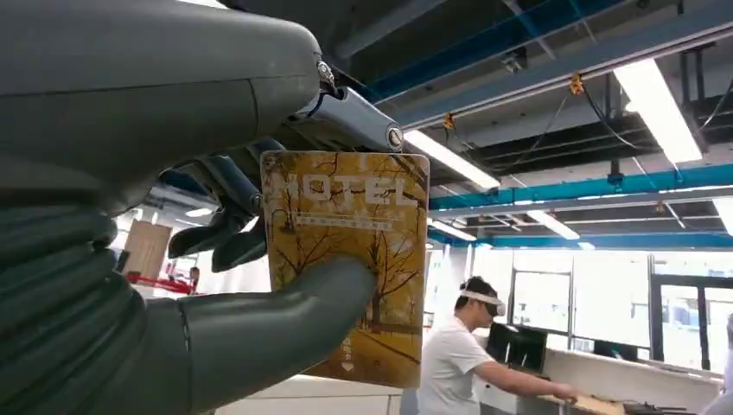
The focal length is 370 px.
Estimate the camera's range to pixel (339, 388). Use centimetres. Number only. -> 37
